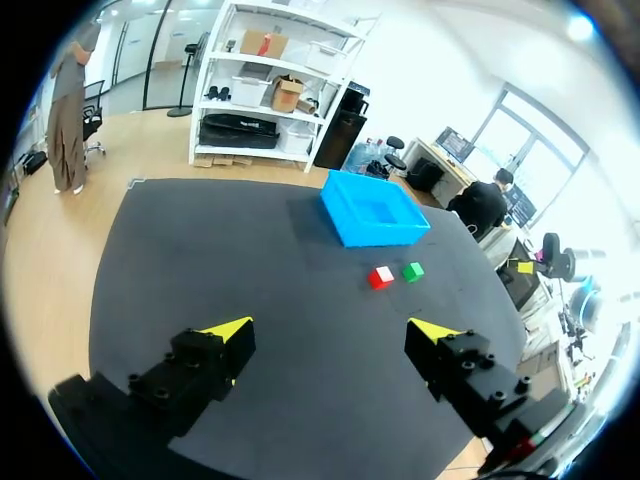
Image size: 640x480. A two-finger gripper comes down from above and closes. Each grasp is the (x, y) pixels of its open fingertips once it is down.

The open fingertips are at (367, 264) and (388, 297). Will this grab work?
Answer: Yes

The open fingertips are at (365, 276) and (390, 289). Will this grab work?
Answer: Yes

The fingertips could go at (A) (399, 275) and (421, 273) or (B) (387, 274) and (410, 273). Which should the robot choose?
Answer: A

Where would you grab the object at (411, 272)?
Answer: [[405, 264], [418, 284]]

